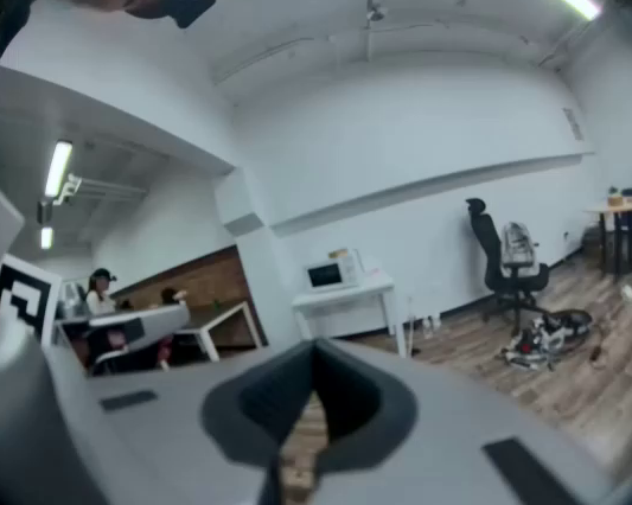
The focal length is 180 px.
point (281, 116) camera distance: 1.66m
closest between point (471, 338) and point (376, 324): Point (471, 338)
point (216, 185) z-depth: 1.70m
